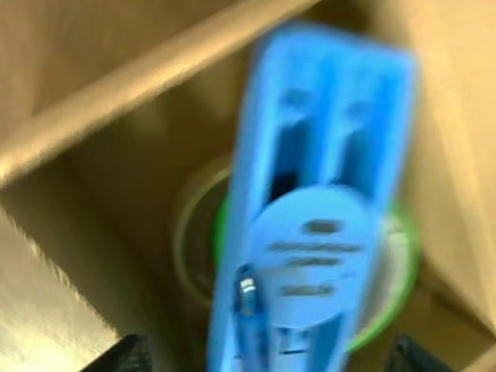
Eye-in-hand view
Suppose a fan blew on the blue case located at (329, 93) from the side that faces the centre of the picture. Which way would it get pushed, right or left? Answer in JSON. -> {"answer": "right"}
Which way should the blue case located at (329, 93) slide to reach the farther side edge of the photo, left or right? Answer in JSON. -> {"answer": "left"}
